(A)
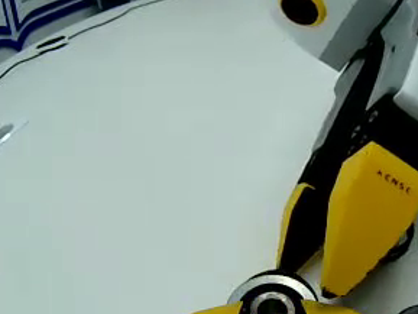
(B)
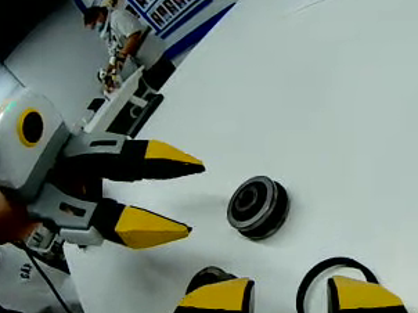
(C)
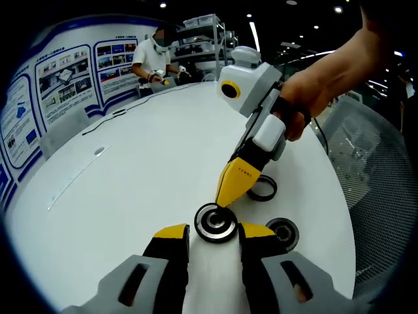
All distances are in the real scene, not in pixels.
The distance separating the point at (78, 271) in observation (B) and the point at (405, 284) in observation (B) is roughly forty-nine centimetres.
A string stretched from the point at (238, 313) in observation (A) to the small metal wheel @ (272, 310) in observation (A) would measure three centimetres.
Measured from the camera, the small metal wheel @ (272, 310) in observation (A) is twelve centimetres away.
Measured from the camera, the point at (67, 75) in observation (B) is three hundred ninety-five centimetres away.
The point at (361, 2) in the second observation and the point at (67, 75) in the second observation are four hundred forty-seven centimetres apart.
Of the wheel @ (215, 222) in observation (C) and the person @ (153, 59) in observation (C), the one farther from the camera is the person.
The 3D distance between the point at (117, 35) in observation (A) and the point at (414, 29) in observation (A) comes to sixty-eight centimetres.
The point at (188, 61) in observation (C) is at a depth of two hundred forty-five centimetres.
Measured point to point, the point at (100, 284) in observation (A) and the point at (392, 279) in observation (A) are sixteen centimetres apart.
